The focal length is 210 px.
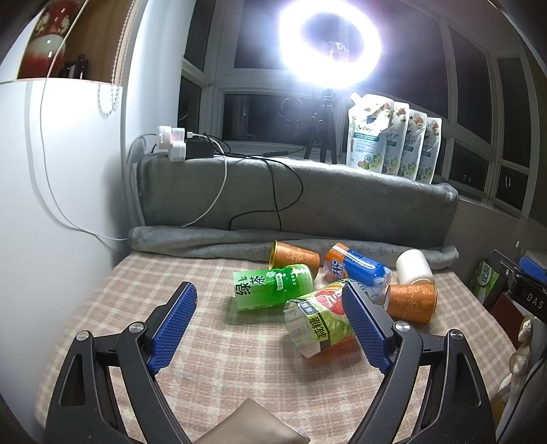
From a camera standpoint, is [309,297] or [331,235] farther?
[331,235]

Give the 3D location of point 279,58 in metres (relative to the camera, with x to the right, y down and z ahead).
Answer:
(0.056, -0.931, 0.886)

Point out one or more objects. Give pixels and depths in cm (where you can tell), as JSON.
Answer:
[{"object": "grapefruit-label bottle", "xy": [318, 319], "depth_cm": 21.0}, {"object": "green tea bottle", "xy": [272, 286], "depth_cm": 29.0}, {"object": "white cabinet", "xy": [51, 205]}]

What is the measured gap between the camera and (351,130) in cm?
50.8

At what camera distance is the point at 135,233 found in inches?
15.68

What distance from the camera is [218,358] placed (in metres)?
0.22

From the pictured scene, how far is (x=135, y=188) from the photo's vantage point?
0.41 metres

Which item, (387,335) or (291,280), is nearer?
(387,335)

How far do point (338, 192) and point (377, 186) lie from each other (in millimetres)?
92

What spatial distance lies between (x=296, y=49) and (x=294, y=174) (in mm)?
331

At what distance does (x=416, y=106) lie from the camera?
3.044ft

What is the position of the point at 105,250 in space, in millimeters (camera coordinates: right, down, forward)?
(-377, 53, 373)

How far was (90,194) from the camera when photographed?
311 mm

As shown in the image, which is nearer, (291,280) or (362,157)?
(291,280)

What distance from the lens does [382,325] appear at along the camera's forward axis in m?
0.07

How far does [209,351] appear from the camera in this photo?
8.99 inches

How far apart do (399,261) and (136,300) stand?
19.95 inches

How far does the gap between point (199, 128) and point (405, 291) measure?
1.13 m
